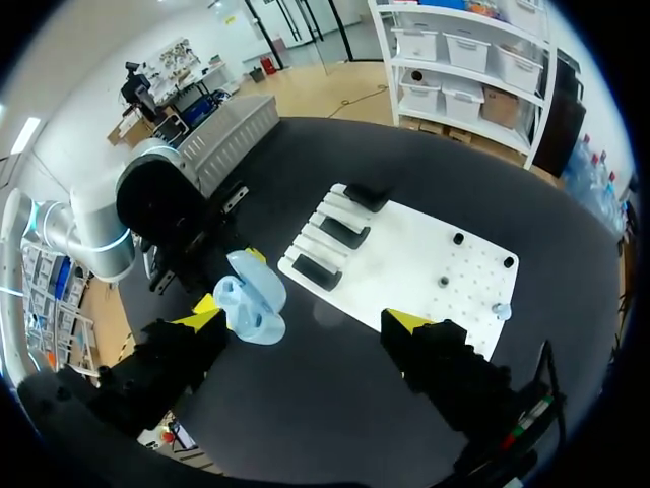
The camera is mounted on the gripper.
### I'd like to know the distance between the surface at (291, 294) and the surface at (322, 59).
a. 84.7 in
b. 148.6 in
b

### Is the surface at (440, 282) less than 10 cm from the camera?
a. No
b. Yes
a

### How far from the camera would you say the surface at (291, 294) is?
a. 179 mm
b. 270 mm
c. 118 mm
b

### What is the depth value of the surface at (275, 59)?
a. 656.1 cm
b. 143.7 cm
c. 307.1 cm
c

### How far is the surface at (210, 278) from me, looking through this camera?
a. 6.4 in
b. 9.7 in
a

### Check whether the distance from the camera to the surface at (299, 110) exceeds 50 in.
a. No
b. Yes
b

